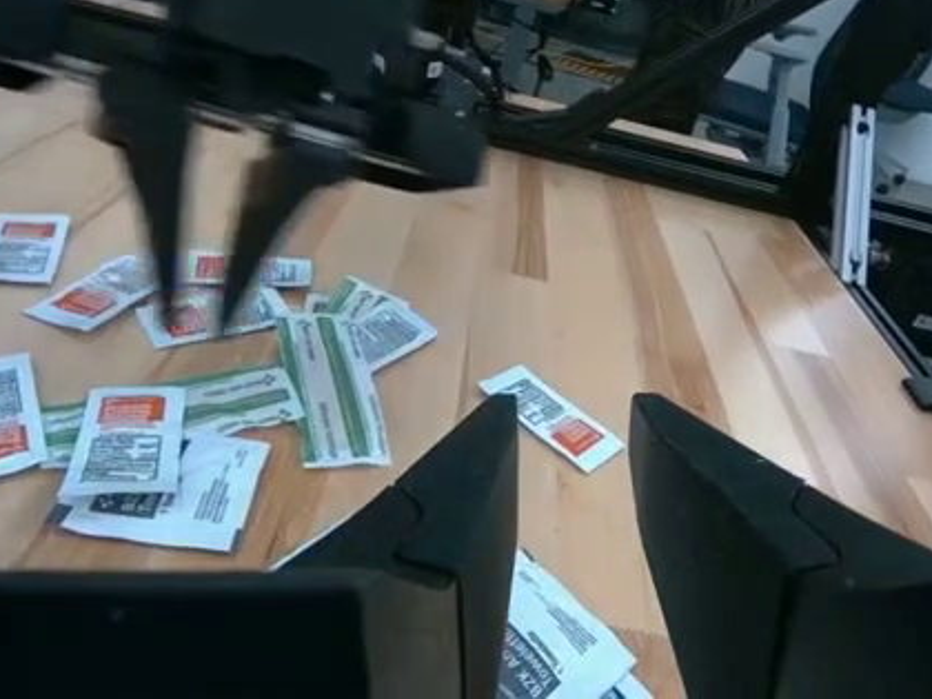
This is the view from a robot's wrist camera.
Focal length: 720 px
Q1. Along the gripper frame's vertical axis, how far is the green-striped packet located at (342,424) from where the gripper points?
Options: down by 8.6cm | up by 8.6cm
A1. down by 8.6cm

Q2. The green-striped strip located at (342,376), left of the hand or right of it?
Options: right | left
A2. left

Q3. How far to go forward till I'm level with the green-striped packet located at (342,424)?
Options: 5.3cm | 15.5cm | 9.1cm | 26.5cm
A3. 15.5cm

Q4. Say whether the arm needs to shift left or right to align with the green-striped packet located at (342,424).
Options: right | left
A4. left

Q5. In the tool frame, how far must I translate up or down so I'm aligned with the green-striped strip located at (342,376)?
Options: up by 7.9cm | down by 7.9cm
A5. down by 7.9cm

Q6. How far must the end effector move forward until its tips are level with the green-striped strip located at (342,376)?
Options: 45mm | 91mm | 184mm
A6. 184mm

